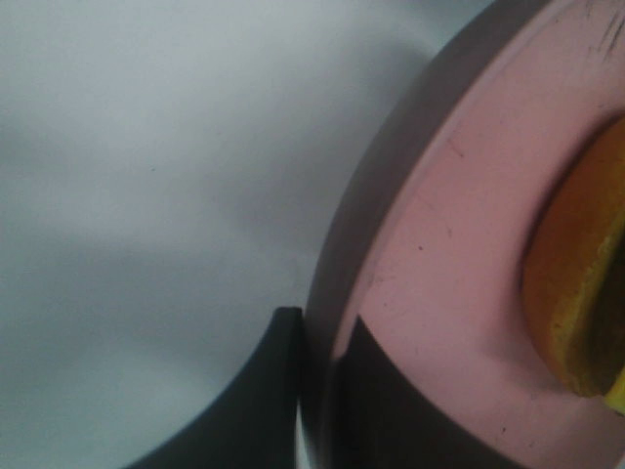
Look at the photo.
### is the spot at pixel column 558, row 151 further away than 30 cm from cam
no

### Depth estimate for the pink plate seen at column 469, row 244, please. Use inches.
5.2 in

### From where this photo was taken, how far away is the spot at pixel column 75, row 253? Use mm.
194 mm

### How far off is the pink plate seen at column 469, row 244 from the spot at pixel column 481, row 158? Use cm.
2.4 cm

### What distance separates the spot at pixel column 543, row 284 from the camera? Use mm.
141 mm

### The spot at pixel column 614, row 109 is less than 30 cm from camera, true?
yes

